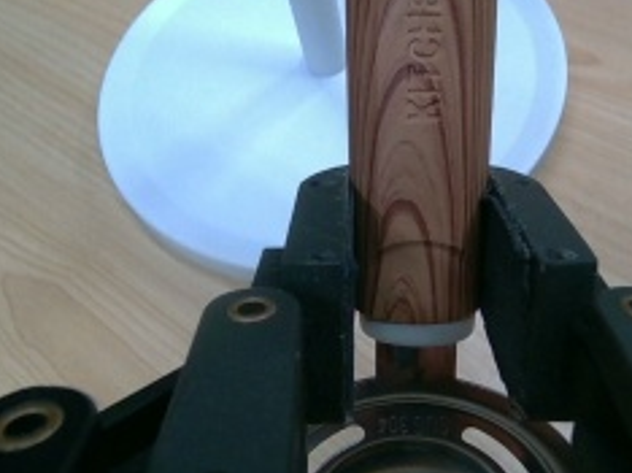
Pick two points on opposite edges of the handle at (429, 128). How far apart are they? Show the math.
Real size ≈ 2.2 cm
Endpoints: (349, 128), (490, 128)
Size in pixels = 490 - 349 = 141 px
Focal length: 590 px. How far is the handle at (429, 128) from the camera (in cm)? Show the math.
Depth = focal length * real size / size in pixels = 590 * 2.2 / 141 = 9.2 cm
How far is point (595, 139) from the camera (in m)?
0.242
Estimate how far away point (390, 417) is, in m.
0.087
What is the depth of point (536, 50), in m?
0.255
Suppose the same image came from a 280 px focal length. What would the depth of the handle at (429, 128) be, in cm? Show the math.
Depth = focal length * real size / size in pixels = 280 * 2.2 / 141 = 4.4 cm
